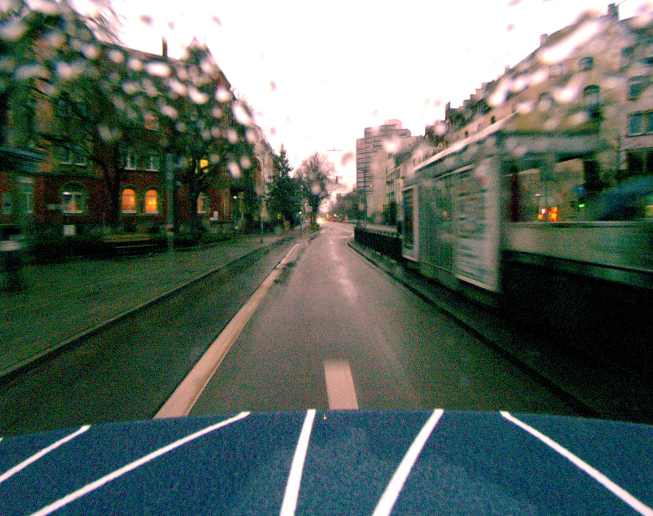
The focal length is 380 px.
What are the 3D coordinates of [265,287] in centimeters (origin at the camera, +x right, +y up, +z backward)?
(-155, -71, -939)

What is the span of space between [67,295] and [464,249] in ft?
25.8

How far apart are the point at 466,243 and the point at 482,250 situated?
508 mm

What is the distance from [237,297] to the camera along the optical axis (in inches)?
324

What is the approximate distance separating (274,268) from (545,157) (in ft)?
31.5

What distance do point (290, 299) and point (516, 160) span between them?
490cm

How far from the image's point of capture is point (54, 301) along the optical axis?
7268 millimetres

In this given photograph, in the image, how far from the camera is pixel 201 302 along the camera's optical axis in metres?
7.88

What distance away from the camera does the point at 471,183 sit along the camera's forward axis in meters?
5.81

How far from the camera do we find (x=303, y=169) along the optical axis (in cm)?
6924

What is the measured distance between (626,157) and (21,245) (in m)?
44.3

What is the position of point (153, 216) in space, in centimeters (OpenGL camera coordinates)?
(-1641, 392, -3464)

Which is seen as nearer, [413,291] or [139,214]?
[413,291]

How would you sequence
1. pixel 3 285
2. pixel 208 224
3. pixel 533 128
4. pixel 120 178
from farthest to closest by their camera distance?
pixel 208 224 > pixel 120 178 > pixel 3 285 > pixel 533 128

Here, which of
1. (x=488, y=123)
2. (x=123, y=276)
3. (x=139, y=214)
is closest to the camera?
(x=123, y=276)

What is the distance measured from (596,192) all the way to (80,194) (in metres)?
46.7

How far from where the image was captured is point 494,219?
5.19 metres

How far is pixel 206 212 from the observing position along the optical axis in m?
37.5

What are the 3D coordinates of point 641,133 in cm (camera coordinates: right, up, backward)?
(2833, 1129, -3421)

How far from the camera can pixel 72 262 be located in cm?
1214

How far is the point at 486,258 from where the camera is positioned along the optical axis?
5.41 meters

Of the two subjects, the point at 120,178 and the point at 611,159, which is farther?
the point at 611,159

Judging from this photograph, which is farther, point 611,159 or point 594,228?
point 611,159
